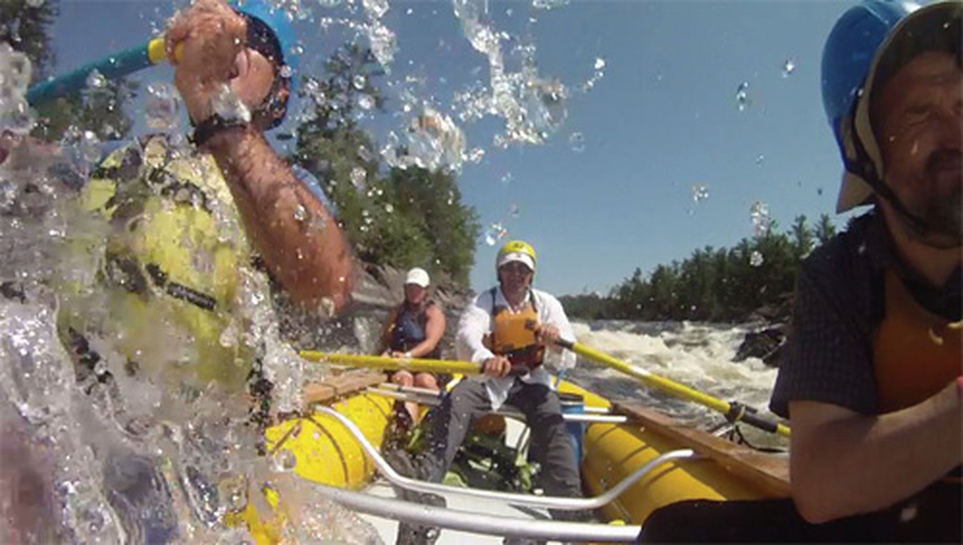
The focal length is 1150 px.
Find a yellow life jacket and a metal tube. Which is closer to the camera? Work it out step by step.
Yellow life jacket: pixel (168, 266), depth: about 171.2 cm
Metal tube: pixel (501, 495), depth: about 274.7 cm
Comparison: 171.2 < 274.7
Answer: yellow life jacket
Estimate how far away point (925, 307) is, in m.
1.353
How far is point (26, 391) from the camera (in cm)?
142.1
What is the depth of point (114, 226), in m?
1.690
